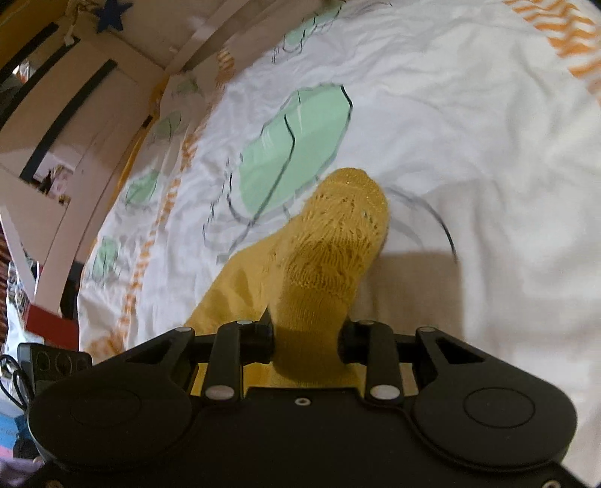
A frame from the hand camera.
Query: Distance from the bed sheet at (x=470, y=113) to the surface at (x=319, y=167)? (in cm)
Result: approx. 16.4 centimetres
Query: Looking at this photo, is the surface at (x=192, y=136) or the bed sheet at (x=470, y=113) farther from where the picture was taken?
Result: the surface at (x=192, y=136)
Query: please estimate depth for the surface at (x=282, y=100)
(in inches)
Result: approx. 18.3 inches
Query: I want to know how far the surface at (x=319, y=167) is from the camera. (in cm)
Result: approx. 29.1 centimetres
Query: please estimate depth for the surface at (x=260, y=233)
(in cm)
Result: approx. 30.9 centimetres
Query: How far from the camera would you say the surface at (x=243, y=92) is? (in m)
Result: approx. 0.636 metres
